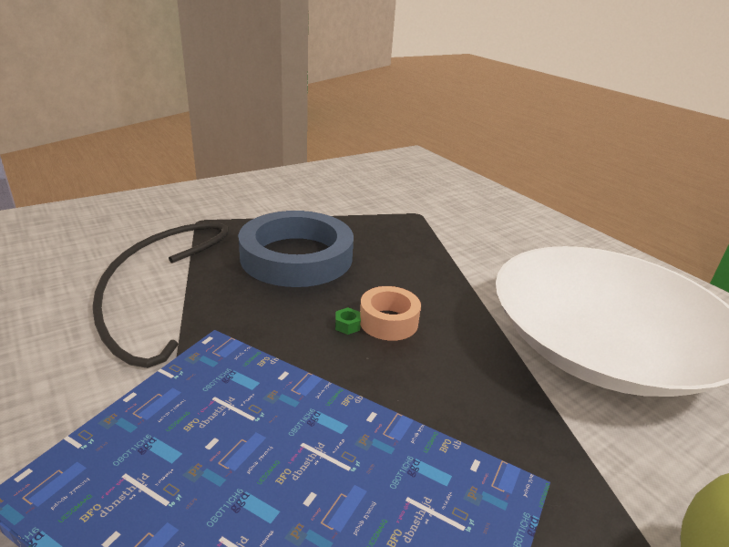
* **the nut at (x=347, y=321) camera distance:** 40.5 centimeters.
* **lens-to-pixel (x=556, y=432) distance:** 33.6 centimeters.
* **camera-to-pixel (x=539, y=364) distance:** 39.3 centimeters.
* **nearer item, pixel (x=228, y=532) vs pixel (x=387, y=332):** Pixel (x=228, y=532).
